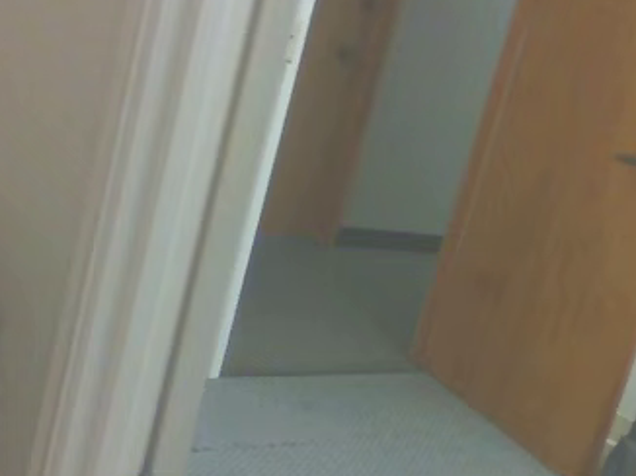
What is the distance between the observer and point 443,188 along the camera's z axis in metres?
4.958

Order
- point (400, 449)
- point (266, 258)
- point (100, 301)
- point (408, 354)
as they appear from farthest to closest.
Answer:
point (266, 258) > point (408, 354) > point (400, 449) > point (100, 301)

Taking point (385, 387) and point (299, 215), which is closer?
point (385, 387)

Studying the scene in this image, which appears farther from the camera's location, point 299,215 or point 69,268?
point 299,215

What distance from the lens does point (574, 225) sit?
3563 millimetres

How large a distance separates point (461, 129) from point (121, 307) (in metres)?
3.390

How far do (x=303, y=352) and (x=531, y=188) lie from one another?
0.889m

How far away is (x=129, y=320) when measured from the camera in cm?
165.0

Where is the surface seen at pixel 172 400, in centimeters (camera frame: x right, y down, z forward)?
(-21.3, 24.0, 174.8)

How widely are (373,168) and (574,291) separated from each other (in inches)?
71.88

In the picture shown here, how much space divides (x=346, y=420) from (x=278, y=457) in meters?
0.425

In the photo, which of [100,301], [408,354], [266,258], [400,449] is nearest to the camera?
[100,301]

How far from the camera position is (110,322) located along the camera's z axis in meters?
1.657

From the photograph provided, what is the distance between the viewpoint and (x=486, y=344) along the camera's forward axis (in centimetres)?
385.2

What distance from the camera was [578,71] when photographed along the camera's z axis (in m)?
3.626

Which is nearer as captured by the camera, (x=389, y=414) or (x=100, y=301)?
(x=100, y=301)

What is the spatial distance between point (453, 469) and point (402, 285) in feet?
6.580

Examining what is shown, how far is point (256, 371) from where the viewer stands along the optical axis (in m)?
3.564

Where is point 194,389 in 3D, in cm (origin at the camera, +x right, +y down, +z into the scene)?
(-18.4, 22.5, 176.7)

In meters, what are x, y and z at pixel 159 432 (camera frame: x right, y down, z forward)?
(-0.235, 0.287, 1.757)

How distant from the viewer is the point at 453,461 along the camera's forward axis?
326.5 centimetres

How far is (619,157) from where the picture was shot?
3.430m

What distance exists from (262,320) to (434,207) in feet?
3.888
